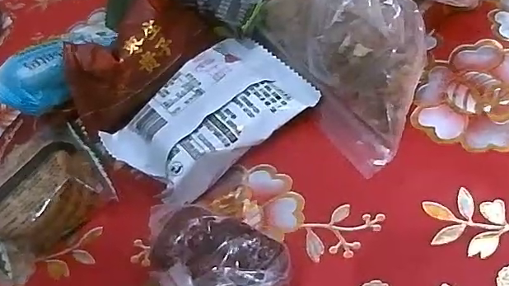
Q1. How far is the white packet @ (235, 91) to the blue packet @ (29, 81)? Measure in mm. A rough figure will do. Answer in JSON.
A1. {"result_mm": 98}

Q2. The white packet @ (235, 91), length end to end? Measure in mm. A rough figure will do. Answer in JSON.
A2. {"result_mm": 76}

